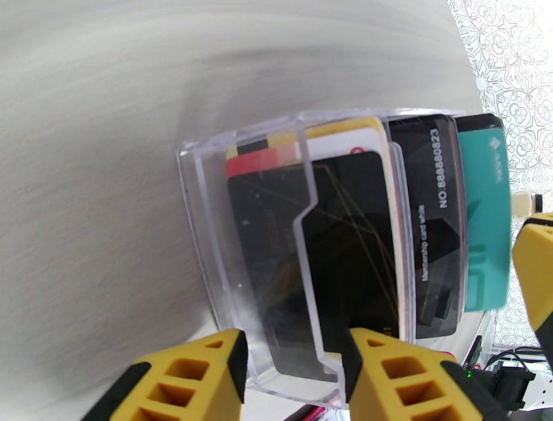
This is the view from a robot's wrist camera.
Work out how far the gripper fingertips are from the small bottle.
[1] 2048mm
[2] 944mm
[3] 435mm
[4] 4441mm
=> 3
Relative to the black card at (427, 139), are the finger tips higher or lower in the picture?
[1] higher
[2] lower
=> 2
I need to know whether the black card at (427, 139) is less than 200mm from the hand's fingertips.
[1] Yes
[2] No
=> 1
